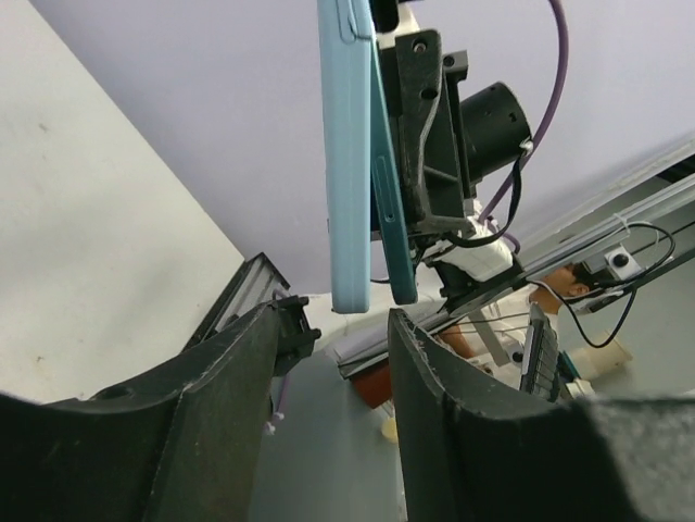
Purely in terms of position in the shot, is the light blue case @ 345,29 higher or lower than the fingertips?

Higher.

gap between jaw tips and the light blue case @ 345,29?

8.8 cm.

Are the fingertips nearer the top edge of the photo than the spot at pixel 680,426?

Yes.

